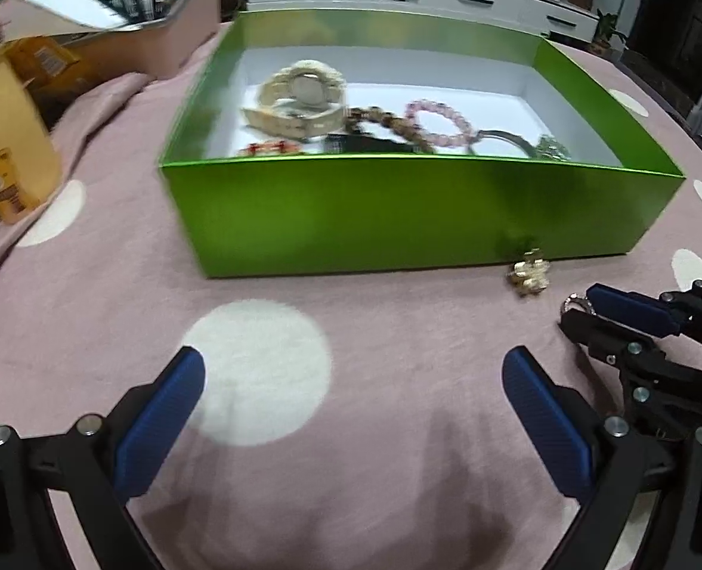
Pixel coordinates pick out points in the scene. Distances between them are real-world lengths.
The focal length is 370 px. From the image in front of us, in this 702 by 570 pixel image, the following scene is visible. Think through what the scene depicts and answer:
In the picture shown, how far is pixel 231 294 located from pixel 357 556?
5.25 inches

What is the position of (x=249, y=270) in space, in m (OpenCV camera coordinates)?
(-0.050, -0.006, 0.175)

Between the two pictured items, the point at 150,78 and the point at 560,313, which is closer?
the point at 560,313

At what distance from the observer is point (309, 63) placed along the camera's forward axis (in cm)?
22.9

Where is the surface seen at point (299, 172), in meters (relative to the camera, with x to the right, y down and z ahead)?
(-0.018, -0.040, 0.126)

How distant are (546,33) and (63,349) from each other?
2411mm

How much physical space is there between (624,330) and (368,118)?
22.6 cm

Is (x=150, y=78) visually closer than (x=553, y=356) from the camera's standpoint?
No

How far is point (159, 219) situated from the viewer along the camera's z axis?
0.197m

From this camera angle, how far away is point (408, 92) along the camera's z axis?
289 mm

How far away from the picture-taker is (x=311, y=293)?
0.587 ft

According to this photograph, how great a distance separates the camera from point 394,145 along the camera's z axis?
8.51 inches

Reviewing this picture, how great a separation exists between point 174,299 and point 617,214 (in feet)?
0.802

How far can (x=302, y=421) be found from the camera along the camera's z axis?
0.145 meters

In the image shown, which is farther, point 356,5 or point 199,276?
point 356,5

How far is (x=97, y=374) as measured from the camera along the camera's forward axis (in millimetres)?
143

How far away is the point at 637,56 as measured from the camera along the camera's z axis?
1747mm
